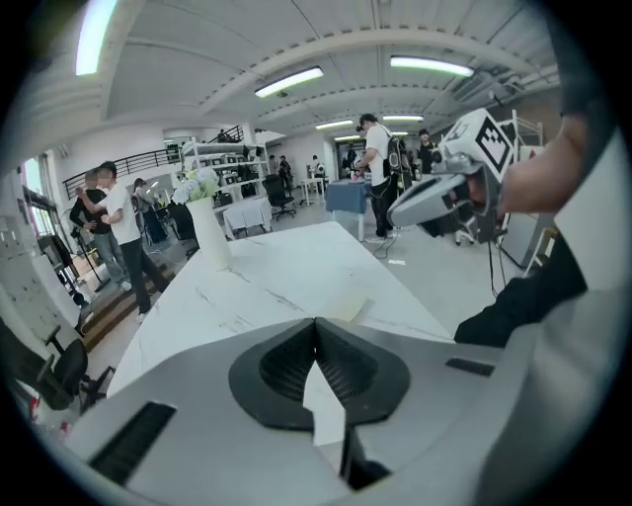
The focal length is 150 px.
The range from the camera to the case seen at <353, 311> is 26 centimetres.
The case seen at <353, 311> lies at a distance from the point at <318, 126> of about 591 centimetres.
A straight line from the point at <334, 161> to the point at <245, 134> would be 304 centimetres long.
In this photo, of the point at <298, 152> and the point at <344, 235>, the one closer to the camera is the point at <344, 235>.
Seen from the camera, the point at <318, 126> lies at a depth of 429 centimetres.
The direct distance between the point at <344, 235> and the point at <314, 199> works out to 473 centimetres.
From where the picture was taken, the point at <334, 161> is about 484 centimetres away.
From where the picture was taken, the point at <266, 240> is about 63 centimetres away.
